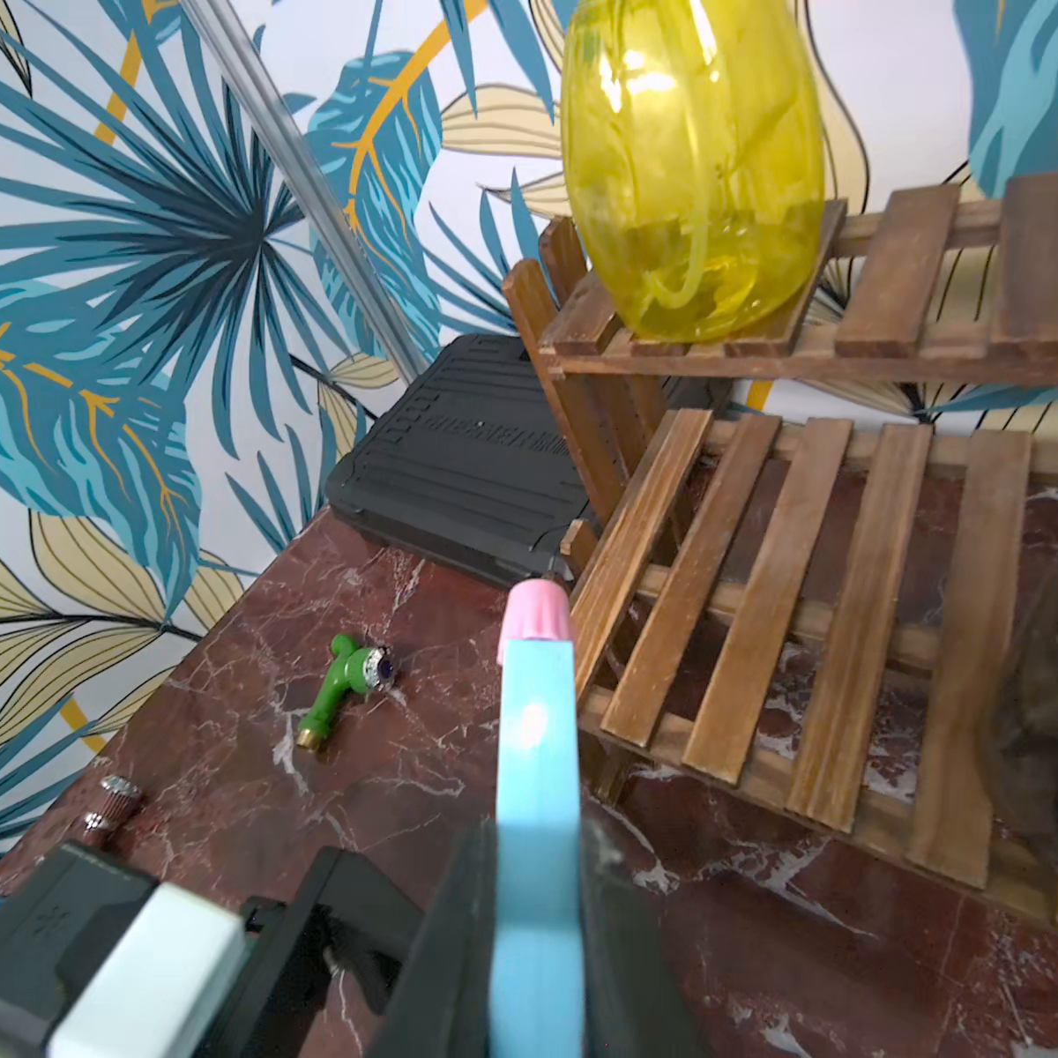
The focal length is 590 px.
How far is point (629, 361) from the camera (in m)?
0.26
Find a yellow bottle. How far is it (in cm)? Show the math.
Pixel: (692, 145)
Opposite edges: (566, 170), (823, 170)
Span in pixels = 823 − 566 = 257 px
Real span ≈ 8.9 cm
Distance = focal length × real span ÷ span in pixels = 590 × 8.9 ÷ 257 = 20.4 cm
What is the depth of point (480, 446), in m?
0.59
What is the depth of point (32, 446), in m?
0.59
